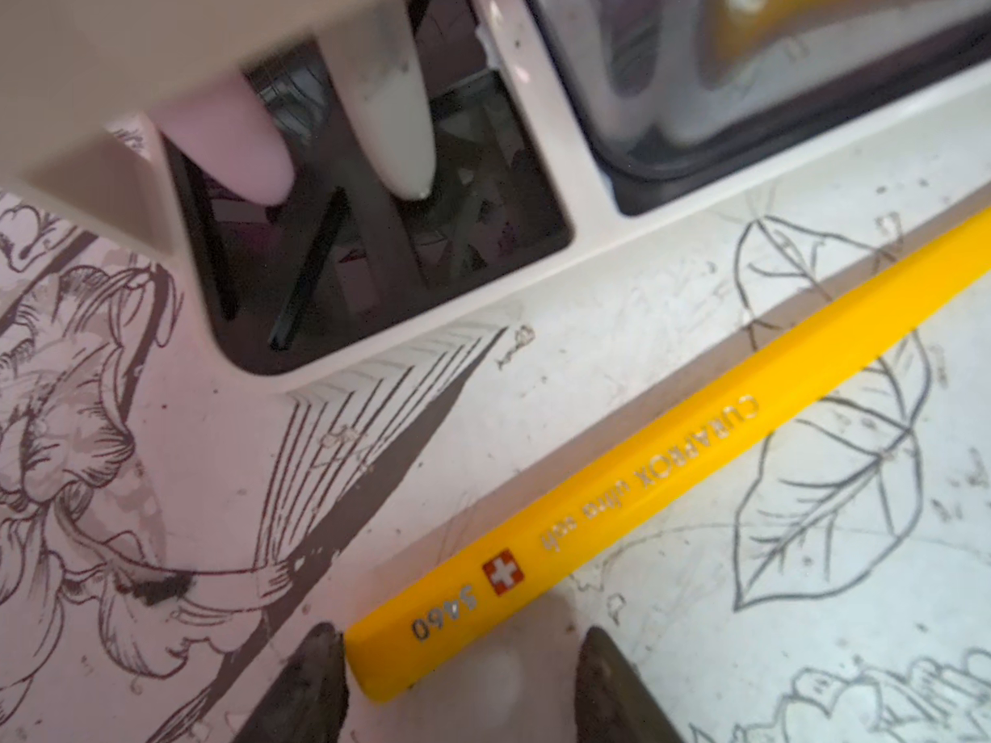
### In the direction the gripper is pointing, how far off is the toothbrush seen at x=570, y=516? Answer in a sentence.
To be level with the toothbrush seen at x=570, y=516, the gripper must still advance 0.8 cm.

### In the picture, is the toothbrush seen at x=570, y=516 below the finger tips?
No.

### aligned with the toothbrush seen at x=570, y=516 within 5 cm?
yes

